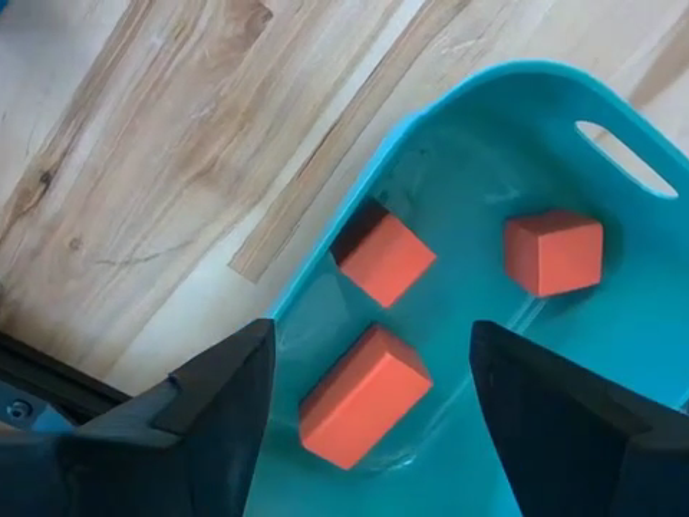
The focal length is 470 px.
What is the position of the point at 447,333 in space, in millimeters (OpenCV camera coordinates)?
(53, 39, 241)

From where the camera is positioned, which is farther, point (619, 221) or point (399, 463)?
point (399, 463)

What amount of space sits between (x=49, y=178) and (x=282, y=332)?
11.9cm

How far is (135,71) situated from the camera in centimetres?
18.1

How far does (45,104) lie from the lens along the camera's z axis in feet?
0.59

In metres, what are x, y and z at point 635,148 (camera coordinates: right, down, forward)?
(0.093, -0.035, 0.149)

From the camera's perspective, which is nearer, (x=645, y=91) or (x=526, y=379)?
(x=526, y=379)

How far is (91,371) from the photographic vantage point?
0.719 ft

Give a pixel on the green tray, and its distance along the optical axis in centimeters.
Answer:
(681,273), 18.6 centimeters

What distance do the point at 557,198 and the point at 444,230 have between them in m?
0.06

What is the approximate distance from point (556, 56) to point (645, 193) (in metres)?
0.08

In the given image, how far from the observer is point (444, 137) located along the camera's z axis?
206mm

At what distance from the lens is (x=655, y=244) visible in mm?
193

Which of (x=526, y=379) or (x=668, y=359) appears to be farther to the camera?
(x=668, y=359)

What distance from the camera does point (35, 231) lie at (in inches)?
7.66

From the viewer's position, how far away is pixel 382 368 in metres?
0.20

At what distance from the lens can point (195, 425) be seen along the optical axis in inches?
2.38

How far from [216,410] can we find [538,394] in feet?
0.17
